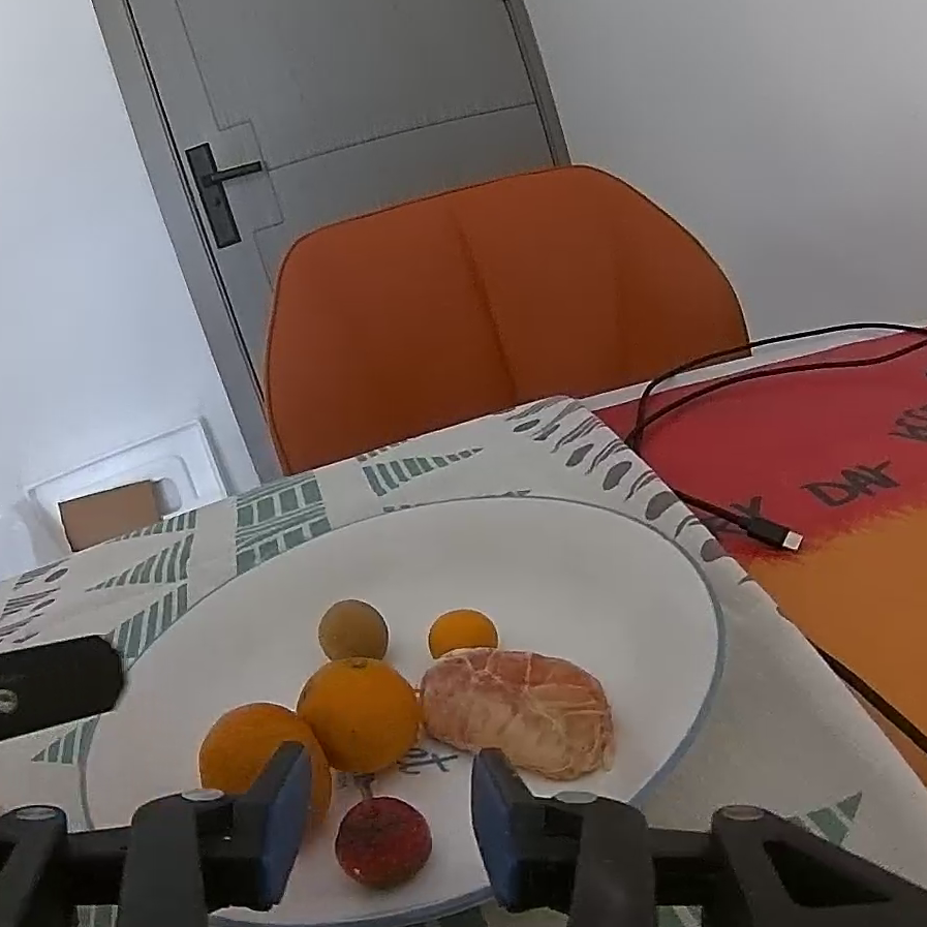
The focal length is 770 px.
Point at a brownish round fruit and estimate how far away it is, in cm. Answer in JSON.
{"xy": [353, 627], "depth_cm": 28.5}
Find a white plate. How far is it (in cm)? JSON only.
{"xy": [594, 558], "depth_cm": 26.6}
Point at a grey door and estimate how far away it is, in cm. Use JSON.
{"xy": [367, 52], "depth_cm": 136.5}
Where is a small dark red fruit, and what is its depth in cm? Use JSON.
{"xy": [382, 842], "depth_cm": 19.2}
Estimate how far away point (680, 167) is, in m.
1.08
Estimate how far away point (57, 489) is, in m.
1.69
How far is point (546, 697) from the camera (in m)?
0.22
